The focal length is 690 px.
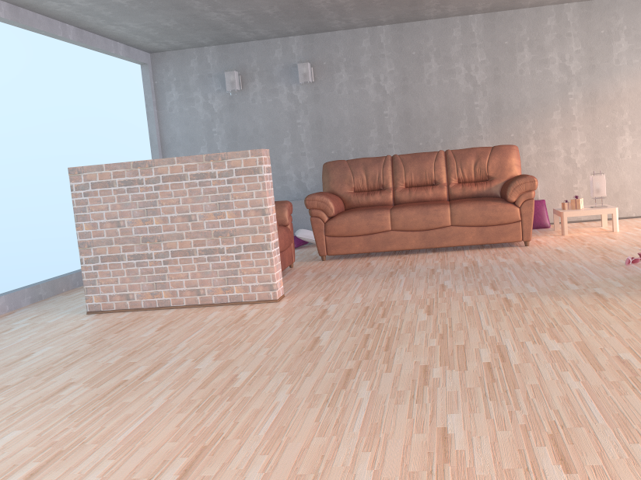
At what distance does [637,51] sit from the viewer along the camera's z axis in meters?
7.54

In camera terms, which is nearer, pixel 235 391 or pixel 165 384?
pixel 235 391

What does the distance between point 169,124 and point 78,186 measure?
379 centimetres

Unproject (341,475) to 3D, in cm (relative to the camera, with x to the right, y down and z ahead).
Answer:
(6, 68, 200)

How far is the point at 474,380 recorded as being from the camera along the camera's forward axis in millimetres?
2718

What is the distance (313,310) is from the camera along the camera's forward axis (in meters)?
4.39

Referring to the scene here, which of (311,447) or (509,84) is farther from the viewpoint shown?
(509,84)

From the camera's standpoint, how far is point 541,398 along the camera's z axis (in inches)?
96.4

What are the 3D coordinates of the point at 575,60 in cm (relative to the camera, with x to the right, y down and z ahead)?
(287, -202, 767)

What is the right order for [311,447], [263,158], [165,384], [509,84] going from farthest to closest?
[509,84] > [263,158] > [165,384] > [311,447]

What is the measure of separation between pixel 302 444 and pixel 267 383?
720mm

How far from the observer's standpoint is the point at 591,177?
6.91 m

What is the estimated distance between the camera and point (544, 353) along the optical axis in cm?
298

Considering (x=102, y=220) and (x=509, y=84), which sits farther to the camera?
(x=509, y=84)

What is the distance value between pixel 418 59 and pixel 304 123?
1539 millimetres

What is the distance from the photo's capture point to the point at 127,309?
4977mm

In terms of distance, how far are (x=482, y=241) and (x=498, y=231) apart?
0.17 metres

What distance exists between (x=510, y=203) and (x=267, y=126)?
332 cm

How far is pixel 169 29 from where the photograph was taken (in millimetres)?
7278

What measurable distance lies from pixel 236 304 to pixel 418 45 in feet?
14.7

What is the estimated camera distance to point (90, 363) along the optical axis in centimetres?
360

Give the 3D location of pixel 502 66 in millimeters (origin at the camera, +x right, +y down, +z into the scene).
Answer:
(2075, -1987, 7808)

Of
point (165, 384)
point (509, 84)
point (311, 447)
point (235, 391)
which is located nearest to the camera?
point (311, 447)
